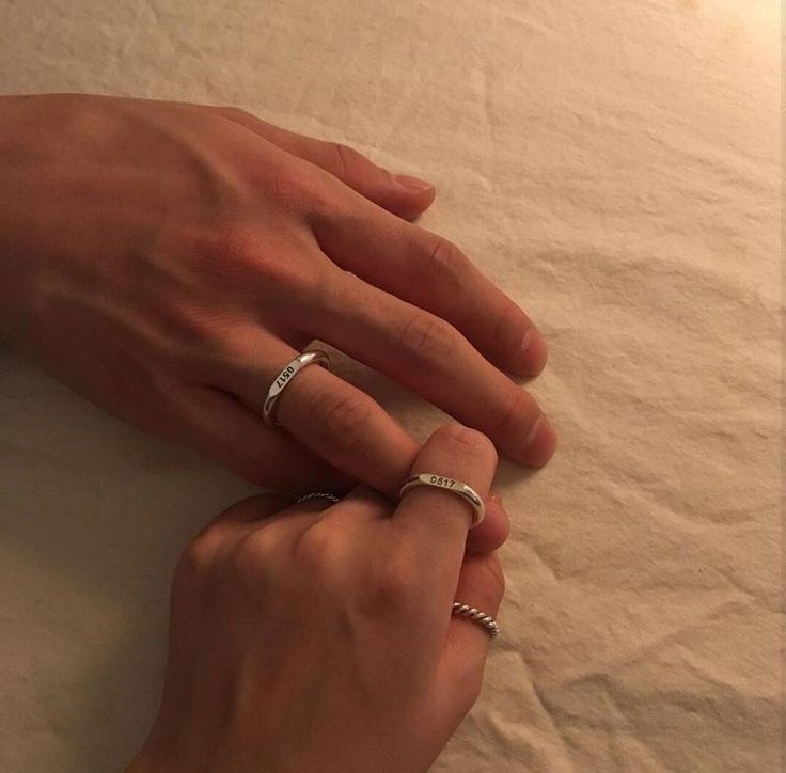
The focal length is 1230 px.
What's the end-to-end length of the ring on middle finger at [287, 380]?
About 22 millimetres, I think.
Next: overall length of the silver ring at [447, 487].
19 millimetres or so.
How far into the scene is the ring on middle finger at [287, 380], counting from the camera?
Roughly 307 millimetres.
